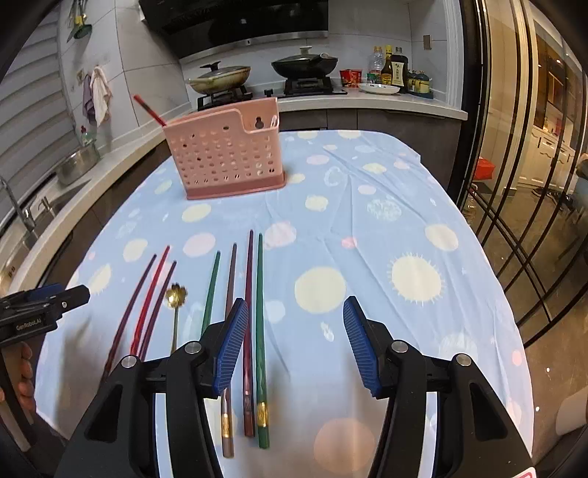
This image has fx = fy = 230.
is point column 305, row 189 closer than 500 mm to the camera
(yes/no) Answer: yes
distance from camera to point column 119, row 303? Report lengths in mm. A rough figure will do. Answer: 229
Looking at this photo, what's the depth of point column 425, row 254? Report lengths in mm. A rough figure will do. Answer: 244
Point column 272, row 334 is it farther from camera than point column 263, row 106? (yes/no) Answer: no
